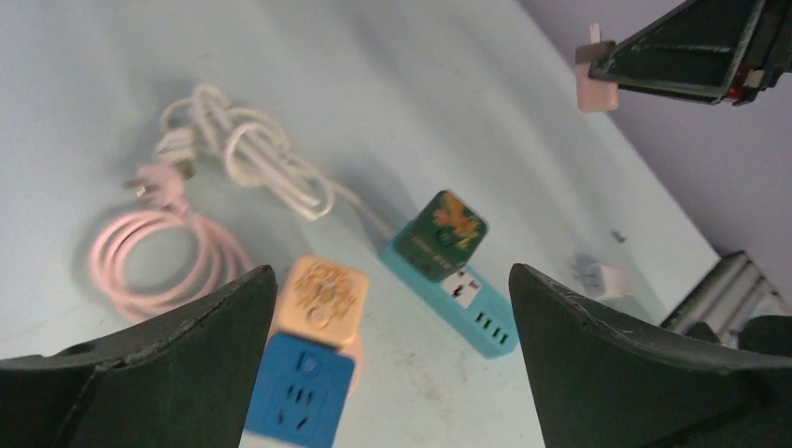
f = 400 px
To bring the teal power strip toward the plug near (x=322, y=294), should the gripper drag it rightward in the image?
No.

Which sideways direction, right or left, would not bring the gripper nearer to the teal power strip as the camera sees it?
Left.

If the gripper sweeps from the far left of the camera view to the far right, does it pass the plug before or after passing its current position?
Before.

